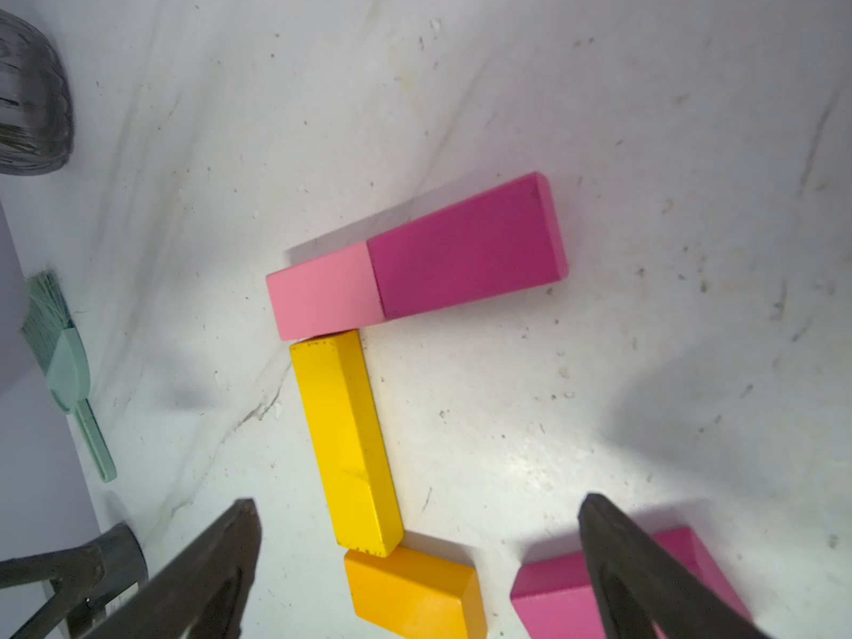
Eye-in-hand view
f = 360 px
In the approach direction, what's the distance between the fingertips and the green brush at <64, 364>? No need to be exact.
Approx. 23 centimetres

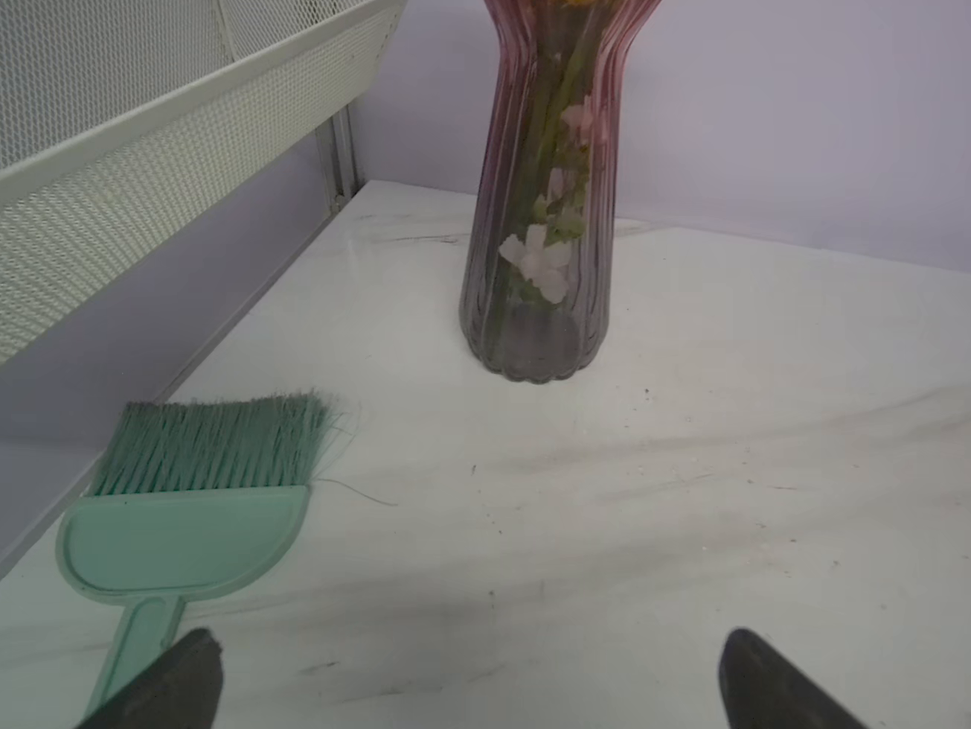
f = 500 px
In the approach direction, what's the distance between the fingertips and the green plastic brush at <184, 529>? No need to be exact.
Approx. 13 centimetres

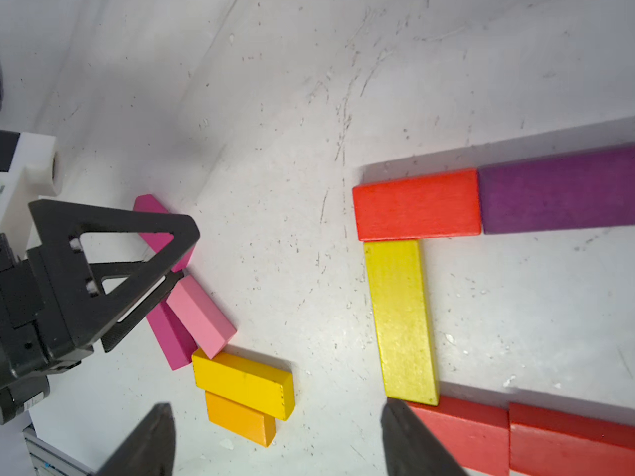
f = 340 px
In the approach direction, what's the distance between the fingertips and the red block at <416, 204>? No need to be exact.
Approx. 9 centimetres

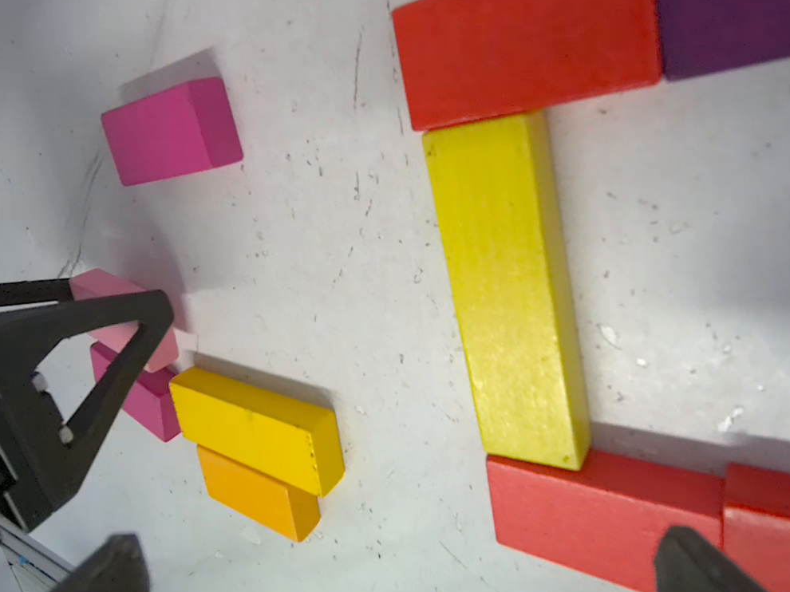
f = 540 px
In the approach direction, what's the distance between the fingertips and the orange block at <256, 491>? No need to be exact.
Approx. 11 centimetres

